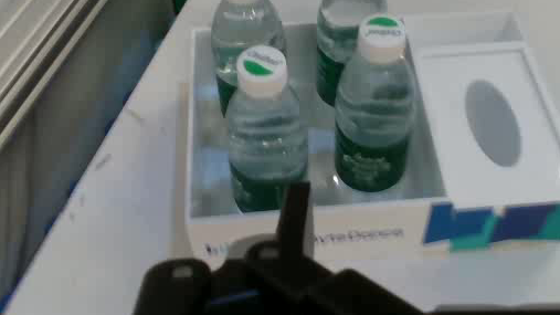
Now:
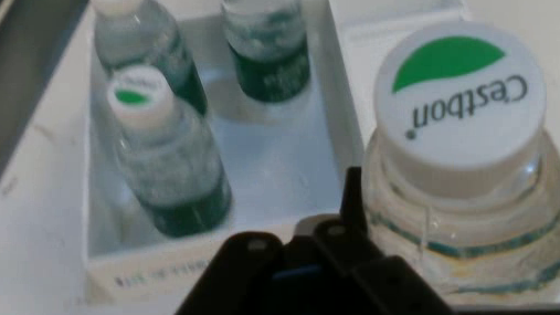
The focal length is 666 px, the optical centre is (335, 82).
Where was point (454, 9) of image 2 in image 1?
[515, 41]
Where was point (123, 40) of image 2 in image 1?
[239, 31]
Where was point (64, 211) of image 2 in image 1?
[151, 187]
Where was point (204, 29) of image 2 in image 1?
[291, 38]
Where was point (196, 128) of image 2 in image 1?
[298, 109]
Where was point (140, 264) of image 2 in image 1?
[232, 229]
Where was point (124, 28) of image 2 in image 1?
[243, 20]
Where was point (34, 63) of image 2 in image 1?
[100, 72]
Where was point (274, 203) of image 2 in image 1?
[341, 198]
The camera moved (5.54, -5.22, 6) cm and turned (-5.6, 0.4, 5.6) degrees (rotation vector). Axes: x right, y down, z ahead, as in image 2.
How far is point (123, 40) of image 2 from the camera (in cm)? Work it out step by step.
In image 1: (239, 31)
Lens distortion: small
Without the rotation = (239, 31) rotated by (5.6, -0.4, -5.6) degrees = (225, -25)
Disparity in x = 225 - 123 = 102 px
Pixels from centre = 225 - 335 = -110 px
Depth = (focal length * move right - pixels from centre * move ahead) / disparity = (666 * 5.54 - (-110) * 6) / 102 = (3689.64 - (-660)) / 102 = 4349.64 / 102 = 42.6 cm
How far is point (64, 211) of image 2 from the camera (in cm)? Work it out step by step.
In image 1: (151, 187)
Lens distortion: small
Without the rotation = (151, 187) rotated by (5.6, -0.4, -5.6) degrees = (156, 139)
Disparity in x = 156 - 64 = 92 px
Pixels from centre = 156 - 335 = -179 px
Depth = (focal length * move right - pixels from centre * move ahead) / disparity = (666 * 5.54 - (-179) * 6) / 92 = (3689.64 - (-1074)) / 92 = 4763.64 / 92 = 51.8 cm
